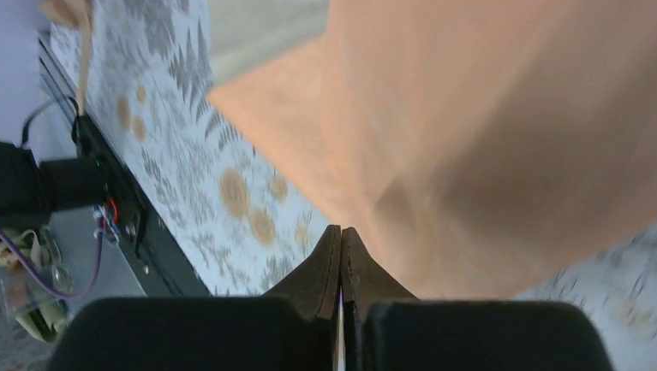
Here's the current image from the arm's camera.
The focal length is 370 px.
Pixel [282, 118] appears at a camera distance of 23.5 centimeters.
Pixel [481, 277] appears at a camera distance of 17.1 centimeters.
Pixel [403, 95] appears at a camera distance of 18.0 centimeters.
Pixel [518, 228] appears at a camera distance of 15.7 centimeters.
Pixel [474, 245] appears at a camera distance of 17.1 centimeters.
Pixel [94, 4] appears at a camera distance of 42.7 centimeters.
